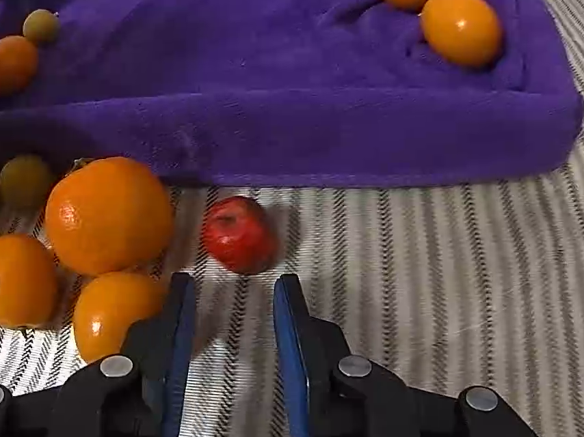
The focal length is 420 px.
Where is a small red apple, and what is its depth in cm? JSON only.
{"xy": [236, 233], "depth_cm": 12.8}
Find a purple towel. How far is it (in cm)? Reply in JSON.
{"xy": [232, 46], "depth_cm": 20.6}
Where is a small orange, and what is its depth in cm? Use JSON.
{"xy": [461, 27], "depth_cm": 14.3}
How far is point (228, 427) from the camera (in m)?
0.11
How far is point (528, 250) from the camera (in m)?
0.12
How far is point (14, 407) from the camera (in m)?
0.07
